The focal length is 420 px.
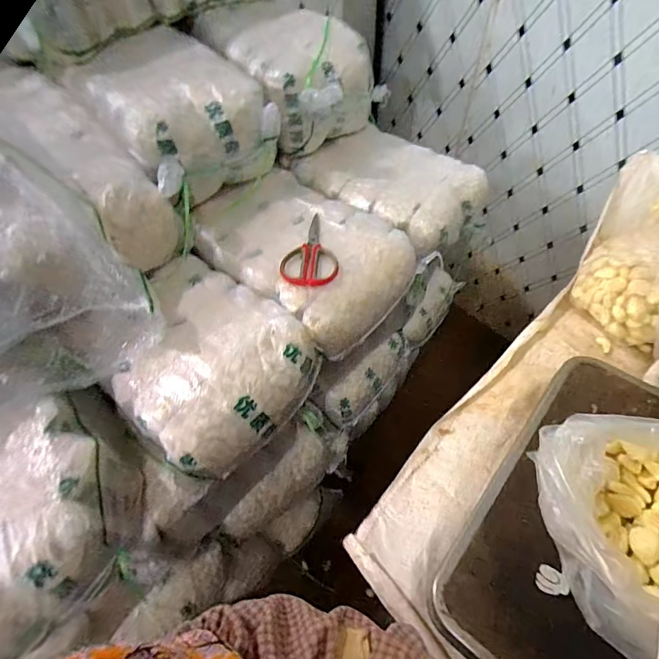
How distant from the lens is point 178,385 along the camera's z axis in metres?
0.610

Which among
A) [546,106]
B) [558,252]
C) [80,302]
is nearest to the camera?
[80,302]

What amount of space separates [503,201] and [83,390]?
121.0cm

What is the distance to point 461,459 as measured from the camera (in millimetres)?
501

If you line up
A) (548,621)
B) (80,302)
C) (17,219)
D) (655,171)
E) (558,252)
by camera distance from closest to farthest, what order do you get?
(548,621) < (17,219) < (80,302) < (655,171) < (558,252)

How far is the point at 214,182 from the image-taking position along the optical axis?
32.32 inches

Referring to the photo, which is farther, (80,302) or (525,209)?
(525,209)

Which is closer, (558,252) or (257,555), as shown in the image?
(257,555)

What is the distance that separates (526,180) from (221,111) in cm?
86.6

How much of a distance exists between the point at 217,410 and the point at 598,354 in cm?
55.3

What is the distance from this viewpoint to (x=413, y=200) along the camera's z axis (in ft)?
2.721

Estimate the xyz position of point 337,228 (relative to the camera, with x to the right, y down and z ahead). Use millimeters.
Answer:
(15, -187, 767)

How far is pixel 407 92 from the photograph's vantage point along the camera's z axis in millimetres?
1289

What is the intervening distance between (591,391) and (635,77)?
2.627ft

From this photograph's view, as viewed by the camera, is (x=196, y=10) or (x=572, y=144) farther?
(x=572, y=144)

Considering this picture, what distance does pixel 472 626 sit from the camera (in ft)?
1.103

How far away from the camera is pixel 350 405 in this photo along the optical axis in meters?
0.979

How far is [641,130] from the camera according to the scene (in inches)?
35.69

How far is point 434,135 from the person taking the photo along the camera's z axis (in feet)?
4.291

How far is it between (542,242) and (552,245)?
0.031 m

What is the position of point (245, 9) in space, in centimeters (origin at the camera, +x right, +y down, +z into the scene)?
(-18.6, -70.4, 91.4)

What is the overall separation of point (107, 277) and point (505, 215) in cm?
114.8

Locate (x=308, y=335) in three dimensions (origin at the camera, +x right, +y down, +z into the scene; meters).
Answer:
(-0.033, 0.010, 0.661)
